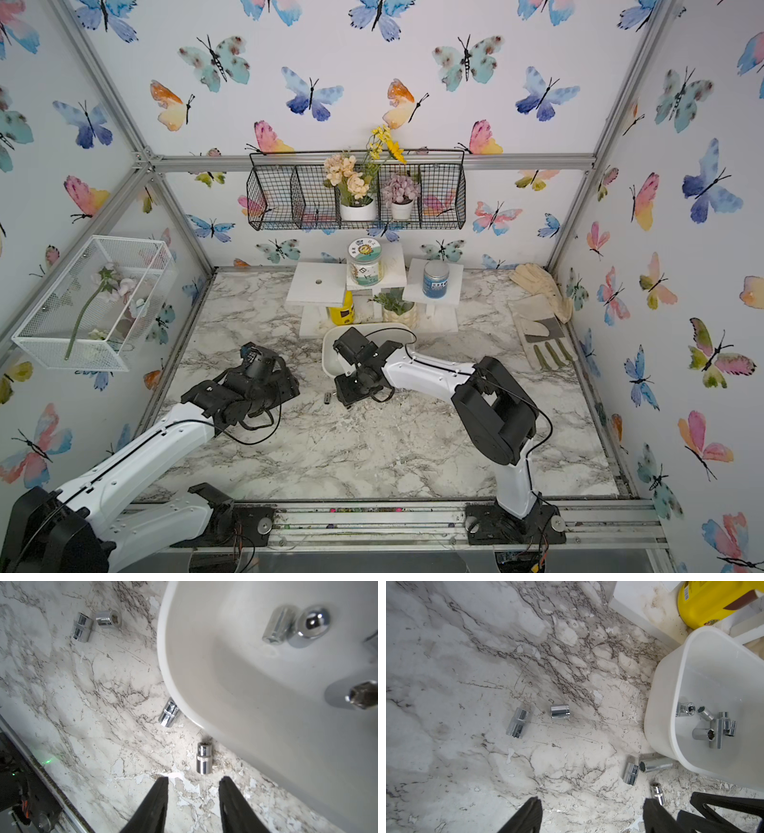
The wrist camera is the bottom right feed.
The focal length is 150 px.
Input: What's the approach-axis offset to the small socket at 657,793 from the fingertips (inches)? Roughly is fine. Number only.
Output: 4
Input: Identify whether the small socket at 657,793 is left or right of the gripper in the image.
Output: right
